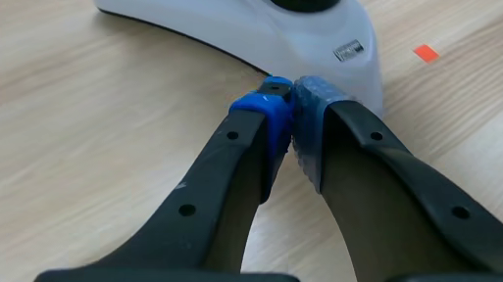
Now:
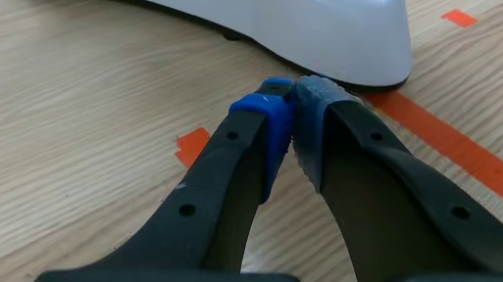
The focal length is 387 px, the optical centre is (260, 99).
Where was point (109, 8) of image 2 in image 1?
[167, 38]
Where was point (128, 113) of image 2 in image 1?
[195, 131]
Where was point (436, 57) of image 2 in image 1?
[402, 89]
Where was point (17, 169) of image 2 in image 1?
[135, 171]
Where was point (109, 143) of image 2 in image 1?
[186, 154]
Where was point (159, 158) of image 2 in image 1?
hidden
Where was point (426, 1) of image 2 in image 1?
[404, 34]
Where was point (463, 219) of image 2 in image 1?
on the gripper
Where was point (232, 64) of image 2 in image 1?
hidden
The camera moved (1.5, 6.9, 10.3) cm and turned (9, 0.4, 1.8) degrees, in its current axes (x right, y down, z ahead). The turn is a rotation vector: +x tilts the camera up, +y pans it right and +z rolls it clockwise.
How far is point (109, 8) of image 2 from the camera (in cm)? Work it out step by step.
Same point in image 1: (167, 38)
Lens distortion: small
Without the rotation = (167, 38) rotated by (-9, -0.4, -1.8) degrees = (164, 102)
Shift in y = 102 − 8 = 94 px
Pixels from centre = 102 − 99 = 3 px
Depth = (focal length × move down − pixels from centre × move ahead) / shift = (387 × 6.9 − 3 × 10.3) / 94 = (2670.3 − 30.9) / 94 = 2639.4 / 94 = 28.1 cm
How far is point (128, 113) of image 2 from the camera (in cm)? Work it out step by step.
Same point in image 1: (195, 131)
Lens distortion: small
Without the rotation = (195, 131) rotated by (-9, -0.4, -1.8) degrees = (193, 196)
Shift in y = 196 − 113 = 83 px
Pixels from centre = 196 − 99 = 97 px
Depth = (focal length × move down − pixels from centre × move ahead) / shift = (387 × 6.9 − 97 × 10.3) / 83 = (2670.3 − 999.1) / 83 = 1671.2 / 83 = 20.1 cm
